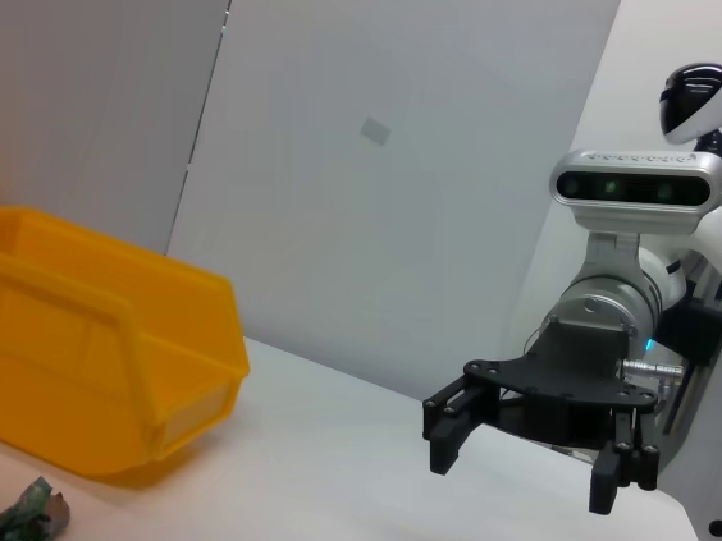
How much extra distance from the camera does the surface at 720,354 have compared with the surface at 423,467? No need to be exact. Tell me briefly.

1264 millimeters farther.

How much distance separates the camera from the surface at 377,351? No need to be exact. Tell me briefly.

Depth: 873 millimeters.

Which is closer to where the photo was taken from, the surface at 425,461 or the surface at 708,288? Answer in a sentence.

The surface at 425,461 is closest.

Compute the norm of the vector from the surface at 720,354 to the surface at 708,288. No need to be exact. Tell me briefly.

167 millimeters or so.

